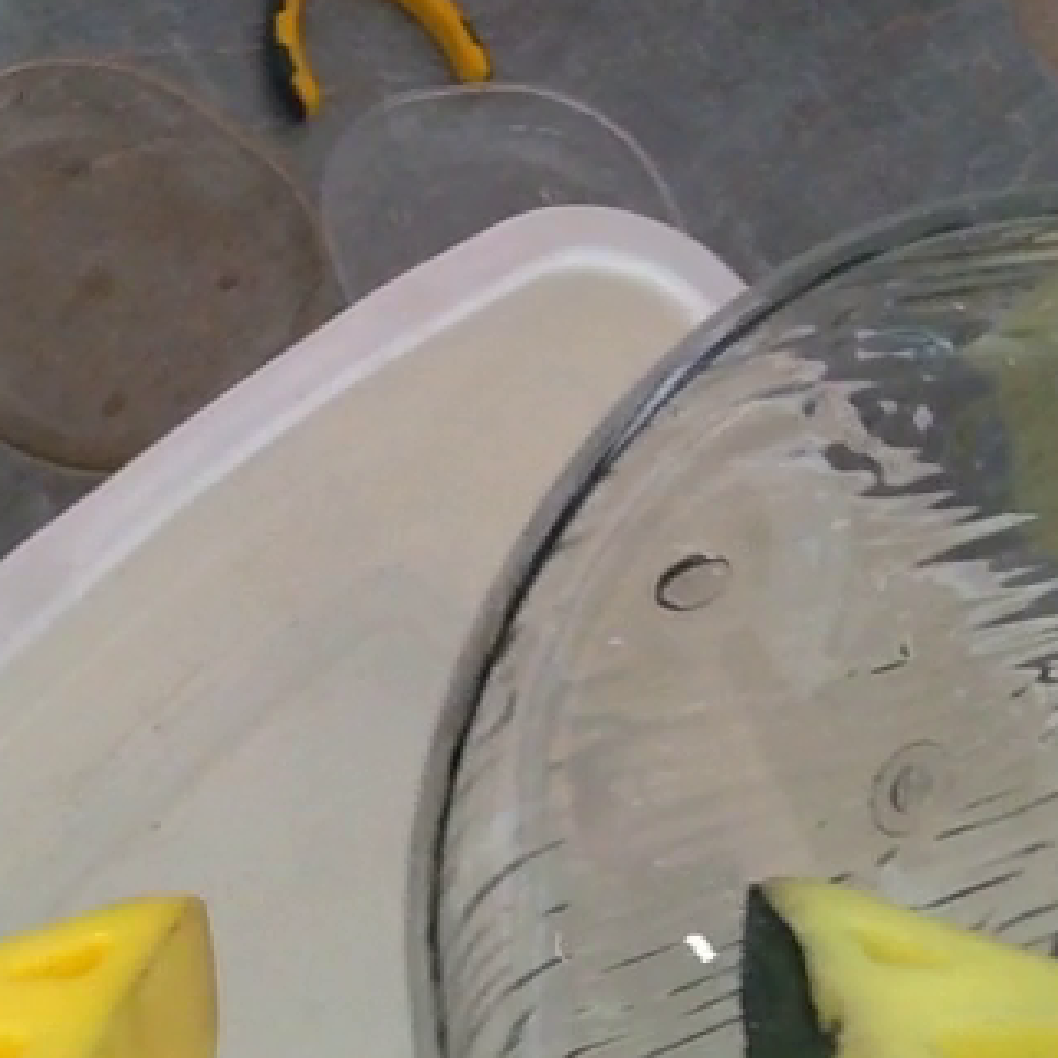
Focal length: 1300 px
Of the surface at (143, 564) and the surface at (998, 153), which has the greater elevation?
The surface at (143, 564)
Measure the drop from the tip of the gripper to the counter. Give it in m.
About 0.308 m
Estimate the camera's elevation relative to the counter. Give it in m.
About 0.402 m
